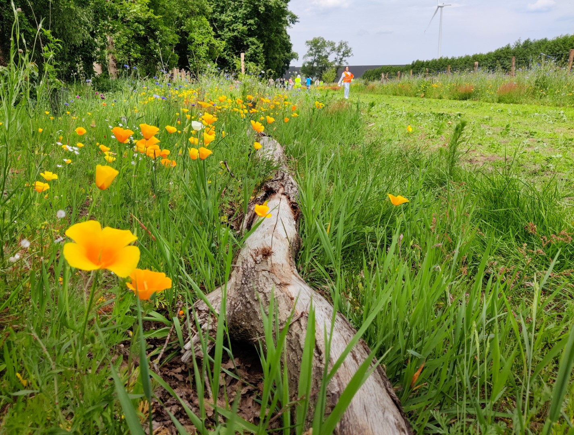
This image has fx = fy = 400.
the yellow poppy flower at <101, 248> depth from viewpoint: 35 cm
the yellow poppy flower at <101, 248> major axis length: 7 cm
